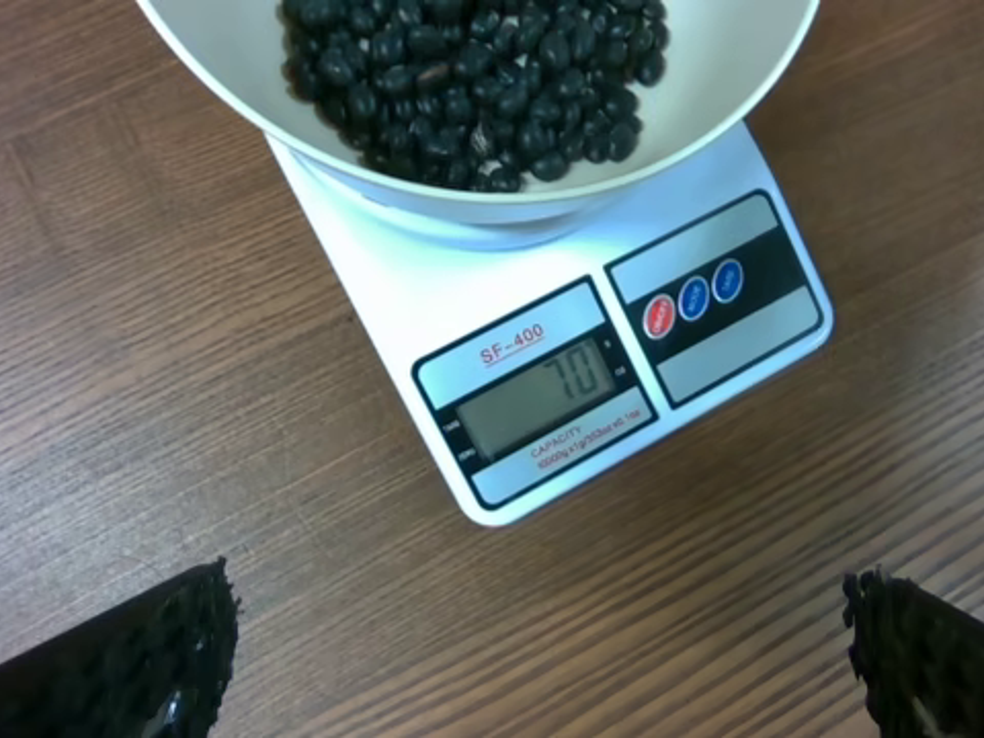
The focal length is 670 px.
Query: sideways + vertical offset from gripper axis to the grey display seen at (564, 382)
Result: Right 2 millimetres, down 30 millimetres.
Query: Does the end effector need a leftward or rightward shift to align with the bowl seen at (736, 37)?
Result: Right.
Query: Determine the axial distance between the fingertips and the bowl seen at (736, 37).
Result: Roughly 132 millimetres.
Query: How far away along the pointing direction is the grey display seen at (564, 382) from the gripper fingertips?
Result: Roughly 130 millimetres.
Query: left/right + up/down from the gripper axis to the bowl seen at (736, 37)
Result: Right 49 millimetres, up 74 millimetres.
